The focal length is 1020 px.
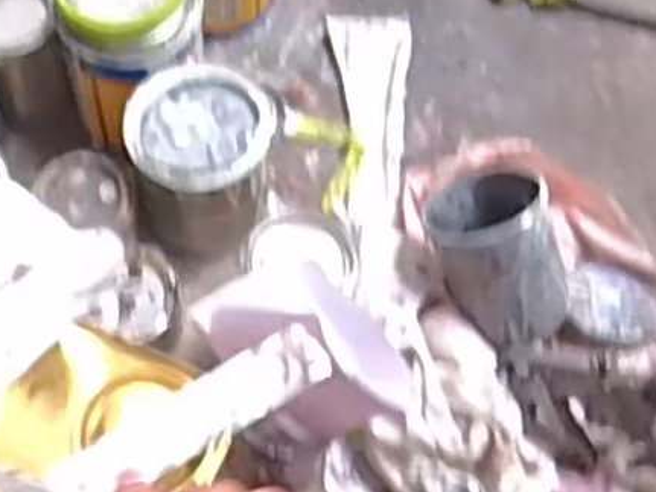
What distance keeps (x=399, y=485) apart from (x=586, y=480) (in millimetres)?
131

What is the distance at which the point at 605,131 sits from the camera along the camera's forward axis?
2.842ft

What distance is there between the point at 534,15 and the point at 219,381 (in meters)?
0.567

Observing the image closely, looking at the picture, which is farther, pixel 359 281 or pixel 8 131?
pixel 8 131

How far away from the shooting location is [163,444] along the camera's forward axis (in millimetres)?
446

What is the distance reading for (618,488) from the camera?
2.331 feet

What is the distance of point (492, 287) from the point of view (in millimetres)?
674

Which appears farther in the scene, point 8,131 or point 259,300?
point 8,131

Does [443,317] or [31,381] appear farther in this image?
[443,317]

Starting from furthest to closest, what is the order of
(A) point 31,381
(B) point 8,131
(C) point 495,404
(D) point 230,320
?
(B) point 8,131 > (C) point 495,404 > (D) point 230,320 > (A) point 31,381

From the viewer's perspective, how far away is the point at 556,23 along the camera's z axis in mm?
907

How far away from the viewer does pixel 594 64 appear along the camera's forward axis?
2.934 feet

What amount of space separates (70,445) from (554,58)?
598 mm

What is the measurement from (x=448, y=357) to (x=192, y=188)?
7.98 inches

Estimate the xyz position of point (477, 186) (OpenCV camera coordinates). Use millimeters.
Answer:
(102, -41, 719)

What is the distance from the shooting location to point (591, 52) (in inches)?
35.31

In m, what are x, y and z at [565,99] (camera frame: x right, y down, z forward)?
(0.197, -0.122, 0.879)

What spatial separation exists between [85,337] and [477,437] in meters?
0.307

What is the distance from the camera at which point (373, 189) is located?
0.800m

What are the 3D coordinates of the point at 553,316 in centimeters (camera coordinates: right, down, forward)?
(14.9, 4.7, 69.9)

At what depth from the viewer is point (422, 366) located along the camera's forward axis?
0.676m

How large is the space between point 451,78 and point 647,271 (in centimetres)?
23.2

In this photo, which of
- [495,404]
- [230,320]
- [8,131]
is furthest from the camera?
[8,131]
